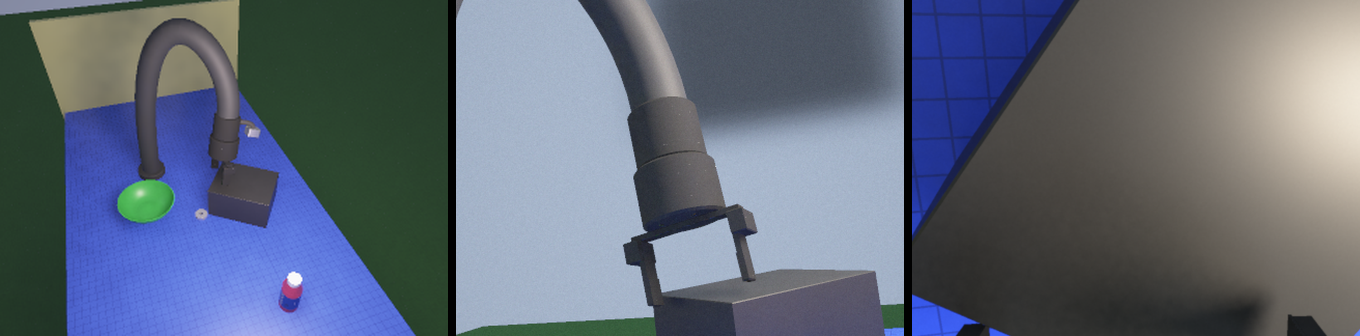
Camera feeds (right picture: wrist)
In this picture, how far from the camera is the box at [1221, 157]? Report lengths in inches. 4.7 in.
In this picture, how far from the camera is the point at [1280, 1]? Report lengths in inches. 4.3 in.
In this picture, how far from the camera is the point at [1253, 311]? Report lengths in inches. 5.6 in.
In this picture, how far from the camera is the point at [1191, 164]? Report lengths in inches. 4.7 in.
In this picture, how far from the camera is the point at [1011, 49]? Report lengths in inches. 7.7 in.
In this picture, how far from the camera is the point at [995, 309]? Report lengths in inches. 4.9 in.
